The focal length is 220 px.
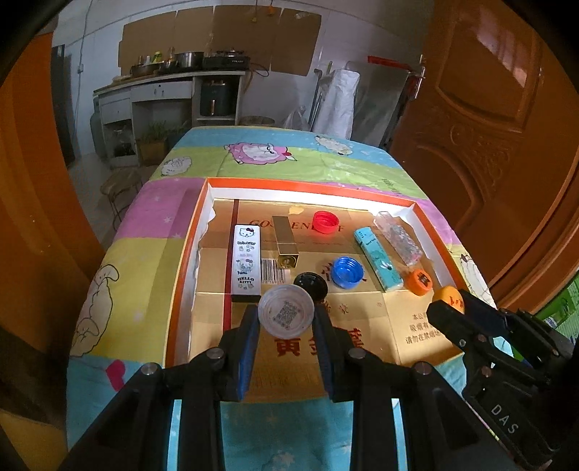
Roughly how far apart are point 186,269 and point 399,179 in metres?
0.451

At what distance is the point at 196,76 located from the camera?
102.3cm

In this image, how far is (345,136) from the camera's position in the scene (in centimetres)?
125.4

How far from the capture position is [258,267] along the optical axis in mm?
190

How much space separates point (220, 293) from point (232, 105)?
161.4 cm

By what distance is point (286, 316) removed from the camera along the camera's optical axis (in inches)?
4.80

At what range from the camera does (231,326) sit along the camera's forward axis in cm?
16.6

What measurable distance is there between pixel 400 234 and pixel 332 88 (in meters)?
1.282

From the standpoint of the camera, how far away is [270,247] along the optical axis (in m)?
0.221

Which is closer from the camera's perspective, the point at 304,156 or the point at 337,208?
the point at 337,208

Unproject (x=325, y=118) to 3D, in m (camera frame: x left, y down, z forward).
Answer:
(-0.250, -0.865, 1.229)

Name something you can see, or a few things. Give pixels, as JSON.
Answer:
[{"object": "clear cap", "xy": [286, 312]}]

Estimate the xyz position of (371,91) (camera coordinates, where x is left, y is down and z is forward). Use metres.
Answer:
(-0.642, -1.226, 1.272)

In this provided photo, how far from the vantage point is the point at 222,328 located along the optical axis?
0.163 meters

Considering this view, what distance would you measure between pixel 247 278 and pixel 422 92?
107.6 cm

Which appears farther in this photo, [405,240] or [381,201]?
[381,201]

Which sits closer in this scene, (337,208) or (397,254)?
(397,254)

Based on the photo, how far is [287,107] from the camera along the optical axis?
1662mm
